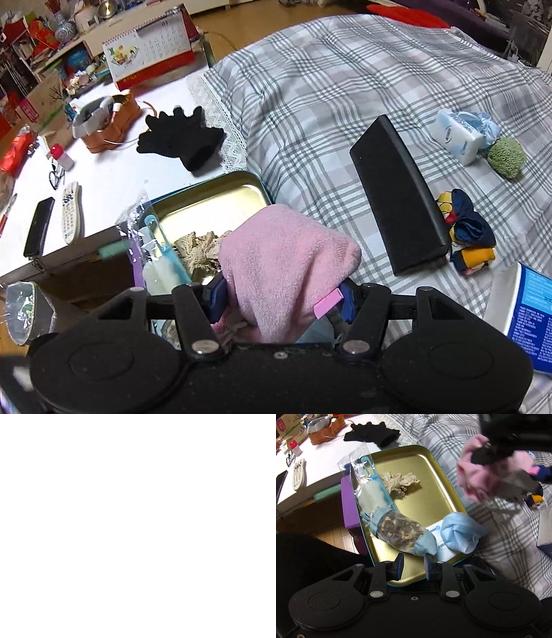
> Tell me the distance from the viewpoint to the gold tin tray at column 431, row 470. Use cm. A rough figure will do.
30
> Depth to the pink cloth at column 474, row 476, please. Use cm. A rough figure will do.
9
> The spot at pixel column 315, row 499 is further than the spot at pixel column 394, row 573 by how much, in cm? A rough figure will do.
21
